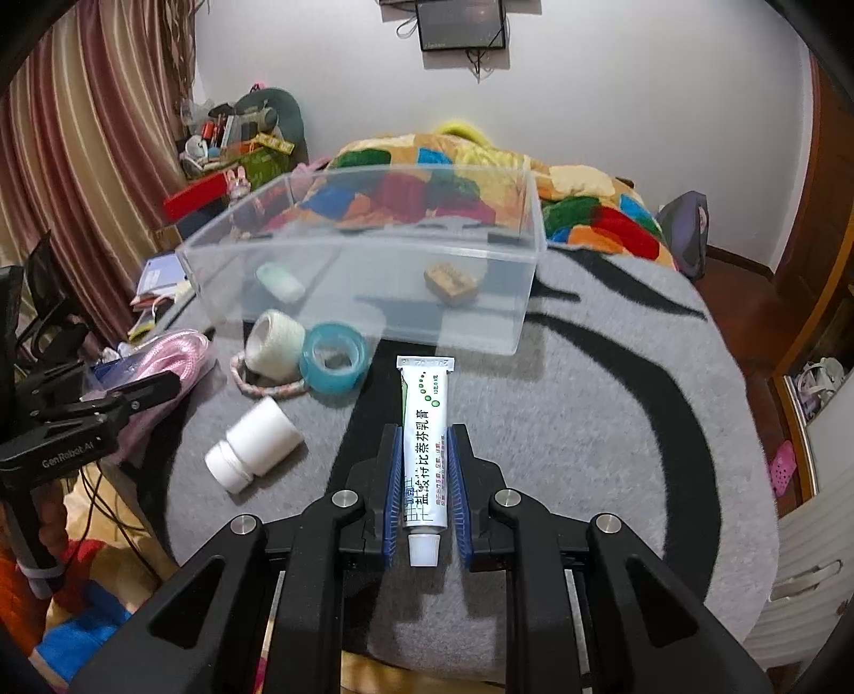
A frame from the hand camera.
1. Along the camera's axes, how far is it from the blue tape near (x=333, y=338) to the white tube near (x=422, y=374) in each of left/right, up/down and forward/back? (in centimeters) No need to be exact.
Right by 5 centimeters, down by 2 centimeters and back by 5 centimeters
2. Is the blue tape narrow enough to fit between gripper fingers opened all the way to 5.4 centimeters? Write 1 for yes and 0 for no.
1
